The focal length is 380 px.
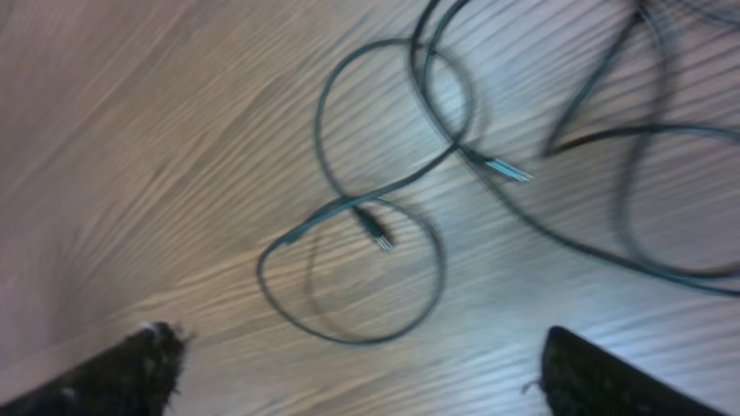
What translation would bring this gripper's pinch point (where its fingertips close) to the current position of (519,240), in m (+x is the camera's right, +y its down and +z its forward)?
(0.116, -0.009, 0.189)

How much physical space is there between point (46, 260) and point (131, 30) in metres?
0.355

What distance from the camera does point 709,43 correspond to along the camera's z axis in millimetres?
220

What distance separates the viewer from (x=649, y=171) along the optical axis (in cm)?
24.5

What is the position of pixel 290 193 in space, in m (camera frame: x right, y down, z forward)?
(-0.070, -0.012, 0.347)

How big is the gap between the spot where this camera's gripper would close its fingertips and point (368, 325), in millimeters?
266

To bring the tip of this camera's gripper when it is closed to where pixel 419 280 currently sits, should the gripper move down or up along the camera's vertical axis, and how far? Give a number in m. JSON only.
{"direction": "down", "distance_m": 0.028}

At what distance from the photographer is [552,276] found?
0.282m

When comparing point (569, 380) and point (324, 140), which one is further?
point (324, 140)

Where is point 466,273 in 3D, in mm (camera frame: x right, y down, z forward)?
(81, 54, 305)

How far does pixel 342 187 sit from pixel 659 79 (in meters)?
0.234

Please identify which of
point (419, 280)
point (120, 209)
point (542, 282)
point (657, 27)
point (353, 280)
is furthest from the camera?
point (120, 209)

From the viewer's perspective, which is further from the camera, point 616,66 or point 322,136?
point 322,136

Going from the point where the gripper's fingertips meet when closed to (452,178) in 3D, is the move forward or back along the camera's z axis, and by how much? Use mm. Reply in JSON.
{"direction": "forward", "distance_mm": 197}

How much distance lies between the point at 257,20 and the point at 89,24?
21.1 centimetres

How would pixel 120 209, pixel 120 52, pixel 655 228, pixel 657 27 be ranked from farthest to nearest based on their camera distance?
pixel 120 209 → pixel 120 52 → pixel 655 228 → pixel 657 27

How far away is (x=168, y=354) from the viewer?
91 millimetres

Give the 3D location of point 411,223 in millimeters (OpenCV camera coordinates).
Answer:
(37, 14, 312)

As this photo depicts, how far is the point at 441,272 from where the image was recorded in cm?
31.2

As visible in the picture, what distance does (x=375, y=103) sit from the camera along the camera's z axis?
300mm

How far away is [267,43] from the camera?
321mm

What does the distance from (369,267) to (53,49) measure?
430 mm

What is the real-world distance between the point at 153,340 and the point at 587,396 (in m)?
0.095

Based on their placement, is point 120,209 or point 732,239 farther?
point 120,209

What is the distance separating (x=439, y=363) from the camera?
1.091 feet

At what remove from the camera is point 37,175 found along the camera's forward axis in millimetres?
479

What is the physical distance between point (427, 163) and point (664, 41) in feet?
0.542
